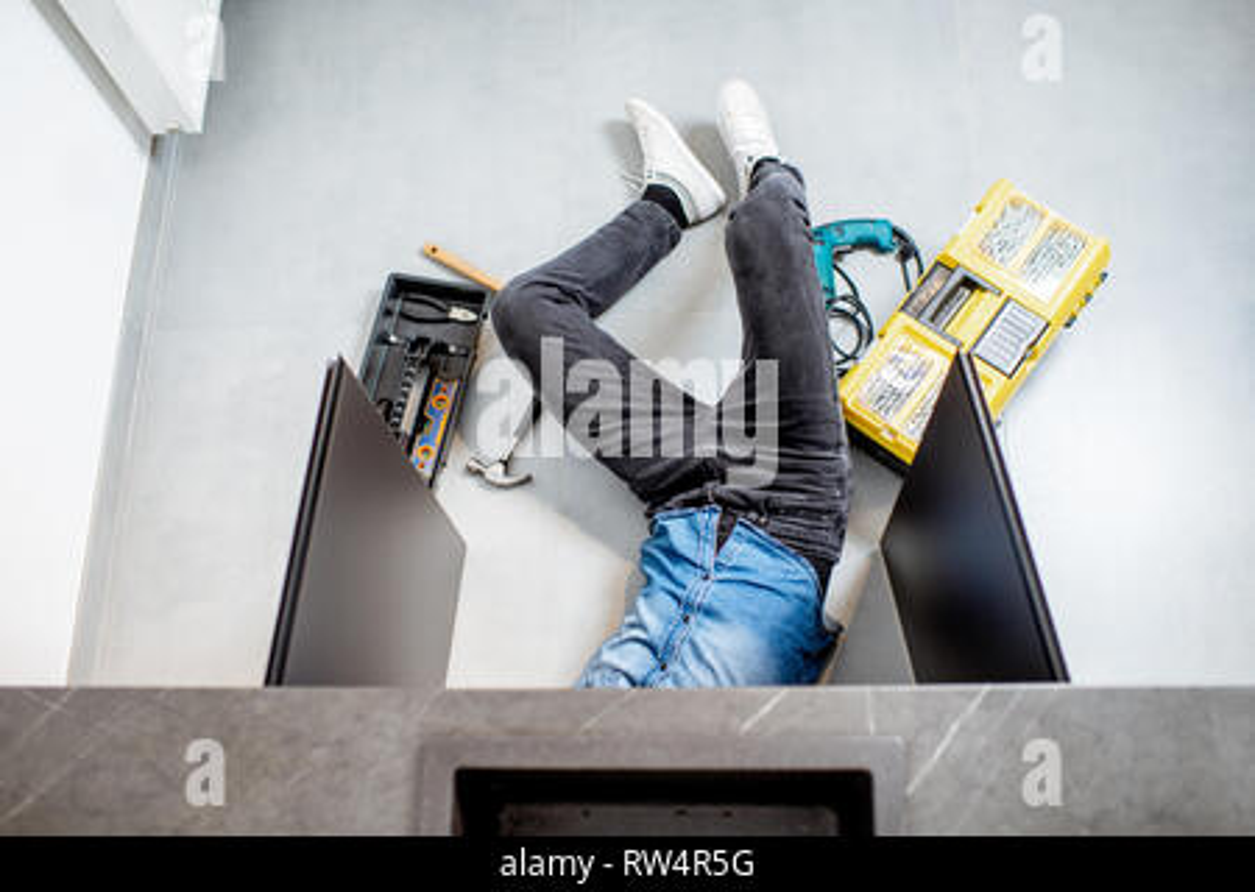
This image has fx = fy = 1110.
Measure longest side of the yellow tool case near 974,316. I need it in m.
about 0.5 metres
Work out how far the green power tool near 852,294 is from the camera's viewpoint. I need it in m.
about 2.0 metres
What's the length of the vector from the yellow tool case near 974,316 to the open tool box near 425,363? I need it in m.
about 0.9 metres
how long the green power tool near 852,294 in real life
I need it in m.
about 0.3 metres
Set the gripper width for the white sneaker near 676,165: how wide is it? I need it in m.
about 0.1 metres
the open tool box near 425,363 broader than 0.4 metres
no
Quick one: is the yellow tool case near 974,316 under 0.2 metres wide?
no
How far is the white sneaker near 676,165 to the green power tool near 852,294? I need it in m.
about 0.4 metres
